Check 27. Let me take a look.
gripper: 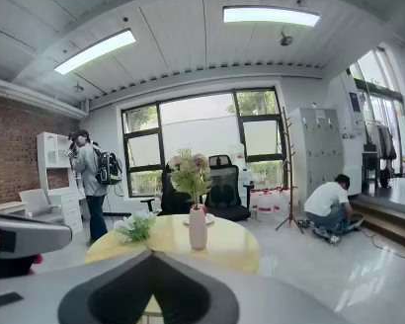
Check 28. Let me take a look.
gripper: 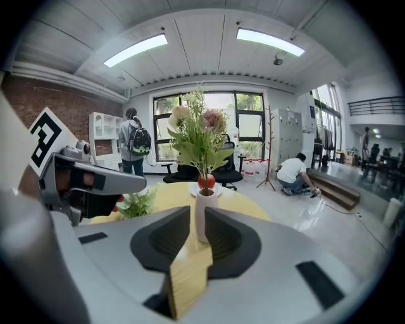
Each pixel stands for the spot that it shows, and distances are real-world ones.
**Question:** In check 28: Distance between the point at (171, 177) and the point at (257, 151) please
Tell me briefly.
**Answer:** I'd say 2.65 meters.

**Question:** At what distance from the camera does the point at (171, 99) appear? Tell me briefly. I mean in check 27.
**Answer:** 3.20 meters or so.

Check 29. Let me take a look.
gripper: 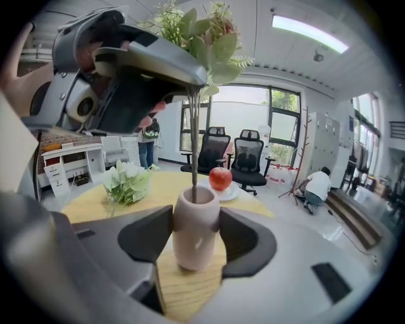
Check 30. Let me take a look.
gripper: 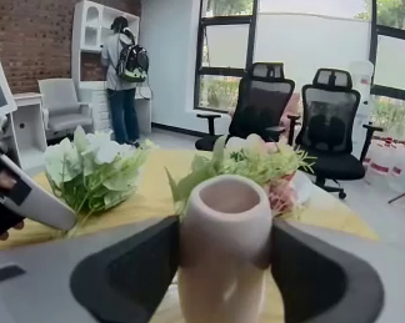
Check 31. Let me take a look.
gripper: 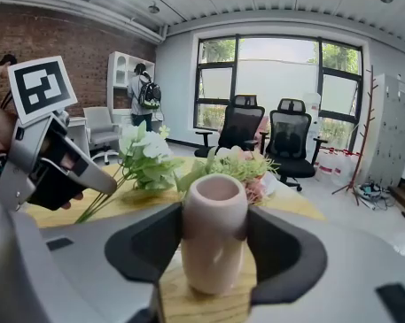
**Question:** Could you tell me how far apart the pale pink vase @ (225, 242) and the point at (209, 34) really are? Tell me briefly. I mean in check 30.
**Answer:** It comes to 3.20 meters.

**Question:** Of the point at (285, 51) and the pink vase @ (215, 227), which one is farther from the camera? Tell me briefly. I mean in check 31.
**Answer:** Farther: the point at (285, 51)

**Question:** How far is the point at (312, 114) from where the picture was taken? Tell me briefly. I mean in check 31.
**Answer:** It's about 1.51 meters away.

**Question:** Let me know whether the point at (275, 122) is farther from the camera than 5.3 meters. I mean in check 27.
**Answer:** no

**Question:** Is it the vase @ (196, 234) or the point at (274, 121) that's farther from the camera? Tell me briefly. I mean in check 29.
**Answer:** I think the point at (274, 121).

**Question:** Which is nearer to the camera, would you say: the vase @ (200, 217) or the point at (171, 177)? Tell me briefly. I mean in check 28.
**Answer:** The closer one is the vase @ (200, 217).

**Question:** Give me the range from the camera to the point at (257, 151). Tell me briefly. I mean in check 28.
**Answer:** Roughly 2.71 meters.

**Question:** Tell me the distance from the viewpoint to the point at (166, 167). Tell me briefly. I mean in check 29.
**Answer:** About 2.68 meters from the camera.

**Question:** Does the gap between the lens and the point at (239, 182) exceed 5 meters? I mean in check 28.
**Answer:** no

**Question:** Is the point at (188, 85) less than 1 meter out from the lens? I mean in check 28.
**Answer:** no

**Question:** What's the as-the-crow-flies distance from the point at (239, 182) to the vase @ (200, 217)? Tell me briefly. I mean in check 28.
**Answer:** They're about 2.25 meters apart.

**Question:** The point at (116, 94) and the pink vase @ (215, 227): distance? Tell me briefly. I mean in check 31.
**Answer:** About 3.05 meters, straight-line.

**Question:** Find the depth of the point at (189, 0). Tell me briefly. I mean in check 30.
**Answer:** Approximately 2.26 meters.

